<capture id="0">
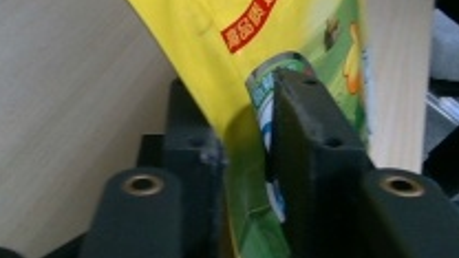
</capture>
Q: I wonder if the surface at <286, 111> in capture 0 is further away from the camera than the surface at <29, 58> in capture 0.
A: no
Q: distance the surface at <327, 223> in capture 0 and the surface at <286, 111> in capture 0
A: ~1.0 inches
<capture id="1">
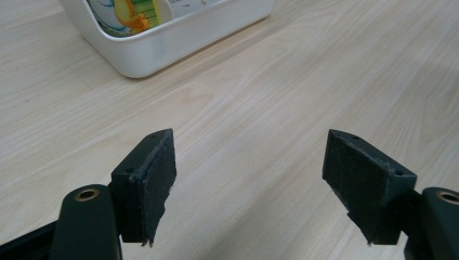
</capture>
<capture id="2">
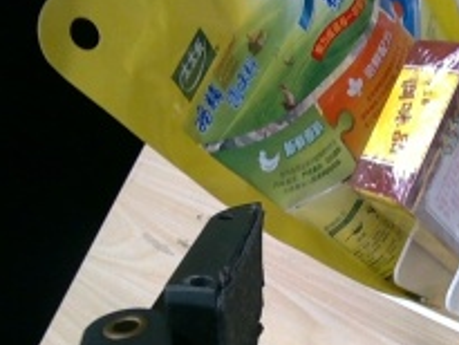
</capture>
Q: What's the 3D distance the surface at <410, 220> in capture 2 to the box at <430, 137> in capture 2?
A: ~1.2 inches
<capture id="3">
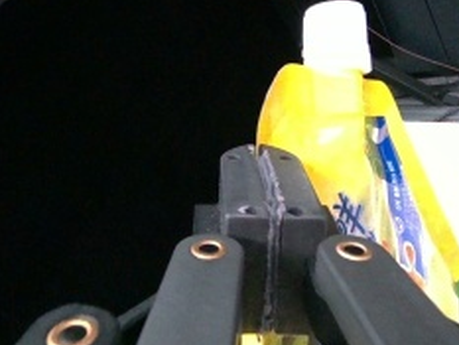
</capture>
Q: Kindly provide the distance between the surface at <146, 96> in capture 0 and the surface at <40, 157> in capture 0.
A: ~1.9 inches
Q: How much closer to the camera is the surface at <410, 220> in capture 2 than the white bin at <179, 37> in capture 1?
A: 2.5 inches
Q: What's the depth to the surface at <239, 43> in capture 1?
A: ~10.8 inches
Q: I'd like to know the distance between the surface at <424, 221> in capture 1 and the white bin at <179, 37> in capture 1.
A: ~8.5 inches
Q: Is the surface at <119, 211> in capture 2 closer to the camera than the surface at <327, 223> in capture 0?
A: no
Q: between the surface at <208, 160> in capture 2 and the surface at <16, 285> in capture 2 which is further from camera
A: the surface at <16, 285> in capture 2
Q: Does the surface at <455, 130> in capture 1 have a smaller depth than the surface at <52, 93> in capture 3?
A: yes
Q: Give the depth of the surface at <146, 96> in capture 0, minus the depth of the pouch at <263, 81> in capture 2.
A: 1.1 inches
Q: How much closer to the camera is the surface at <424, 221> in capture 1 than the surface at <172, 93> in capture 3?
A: 40.8 inches
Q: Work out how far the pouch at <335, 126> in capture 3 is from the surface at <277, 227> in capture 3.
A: ~2.2 inches
